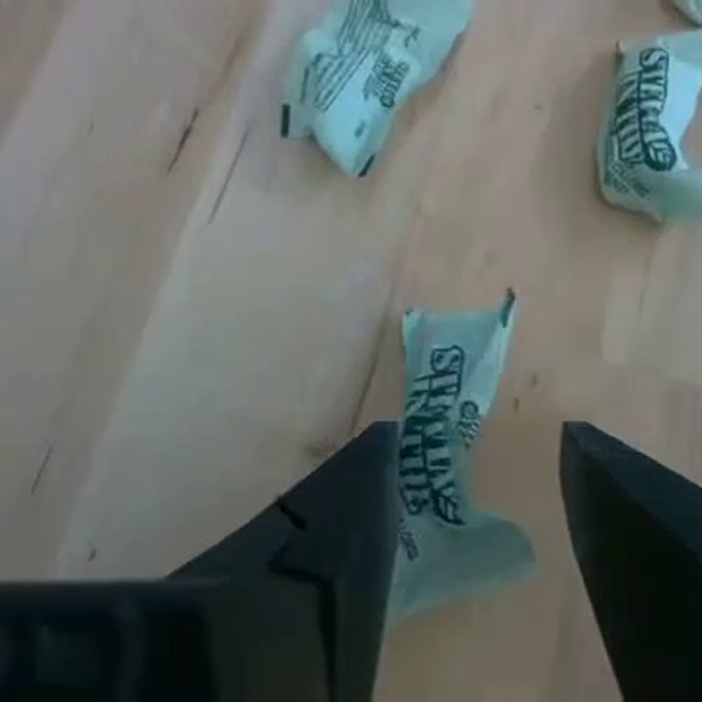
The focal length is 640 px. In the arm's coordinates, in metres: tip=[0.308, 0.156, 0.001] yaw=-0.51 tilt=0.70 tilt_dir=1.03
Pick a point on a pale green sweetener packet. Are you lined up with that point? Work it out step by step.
Pale green sweetener packet: pixel (465, 552)
Spot straight below the gripper: (486, 465)
Offset right in the picture ≈ -0.005 m
Offset up in the picture ≈ -0.015 m
Picture right, in the arm's axes = (cos(yaw), sin(yaw)) = (cos(-0.51), sin(-0.51)) = (0.873, -0.488)
Picture up, in the arm's axes = (-sin(yaw), cos(yaw)) = (0.488, 0.873)
Move = offset right × picture right + offset up × picture up = -0.005 × (0.873, -0.488) + (-0.015) × (0.488, 0.873) = (-0.012, -0.011) m
New position = tip + move = (0.308, 0.156) + (-0.012, -0.011) = (0.296, 0.145) m
Length of the move = √((-0.012)² + (-0.011)²) = 0.016 m
Lined up (within 0.02 m)? 0.016 < 0.02, so yes
